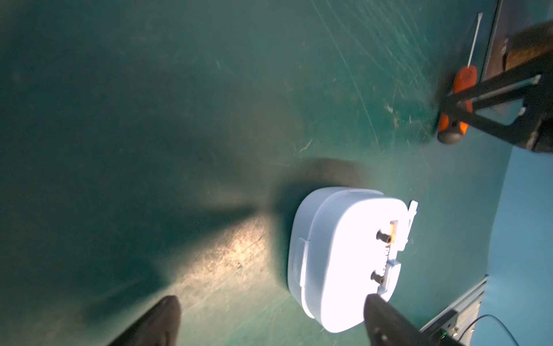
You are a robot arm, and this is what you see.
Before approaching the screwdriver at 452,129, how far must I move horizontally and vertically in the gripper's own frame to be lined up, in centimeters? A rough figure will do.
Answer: Right by 20 centimeters, up by 5 centimeters.
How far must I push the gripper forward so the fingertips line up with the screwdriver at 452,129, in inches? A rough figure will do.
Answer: About 6 inches.
